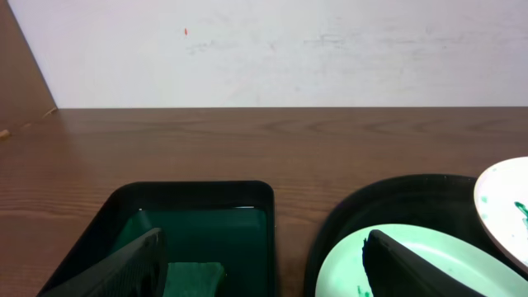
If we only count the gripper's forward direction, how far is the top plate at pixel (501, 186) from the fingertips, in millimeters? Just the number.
193

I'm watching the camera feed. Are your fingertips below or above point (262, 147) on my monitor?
below

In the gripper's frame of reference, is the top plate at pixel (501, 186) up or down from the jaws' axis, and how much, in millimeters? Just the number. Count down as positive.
106

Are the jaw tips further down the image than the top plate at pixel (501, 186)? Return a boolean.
true

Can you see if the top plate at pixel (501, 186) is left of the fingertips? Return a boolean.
false

